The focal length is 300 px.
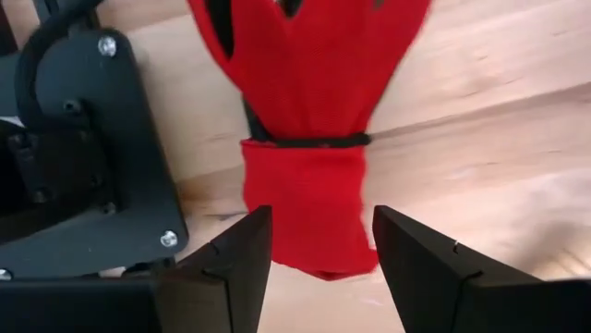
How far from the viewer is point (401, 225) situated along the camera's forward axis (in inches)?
3.31

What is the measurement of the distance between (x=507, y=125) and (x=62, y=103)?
0.265 metres

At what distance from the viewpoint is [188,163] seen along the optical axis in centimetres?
19.8

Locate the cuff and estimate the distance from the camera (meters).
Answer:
(305,217), 0.159 meters

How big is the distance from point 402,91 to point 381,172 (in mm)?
51

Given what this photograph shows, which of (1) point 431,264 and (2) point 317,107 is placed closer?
(1) point 431,264

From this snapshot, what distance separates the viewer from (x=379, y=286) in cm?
20.7

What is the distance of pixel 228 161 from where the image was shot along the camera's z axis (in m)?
0.196

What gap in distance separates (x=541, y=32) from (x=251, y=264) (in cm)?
20.7

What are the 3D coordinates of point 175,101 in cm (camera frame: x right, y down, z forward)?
(-7.8, -4.3, 19.0)

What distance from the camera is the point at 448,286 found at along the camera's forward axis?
6.1 cm

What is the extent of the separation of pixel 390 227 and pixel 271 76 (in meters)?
0.091

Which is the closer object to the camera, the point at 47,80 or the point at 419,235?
the point at 419,235

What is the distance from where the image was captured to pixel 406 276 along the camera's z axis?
0.080 m

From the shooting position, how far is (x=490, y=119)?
0.182m

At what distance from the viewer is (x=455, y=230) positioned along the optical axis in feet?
0.647

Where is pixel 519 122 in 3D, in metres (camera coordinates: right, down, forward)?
(0.136, -0.029, 0.182)

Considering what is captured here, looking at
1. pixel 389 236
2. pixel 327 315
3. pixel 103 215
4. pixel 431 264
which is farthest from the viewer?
pixel 327 315
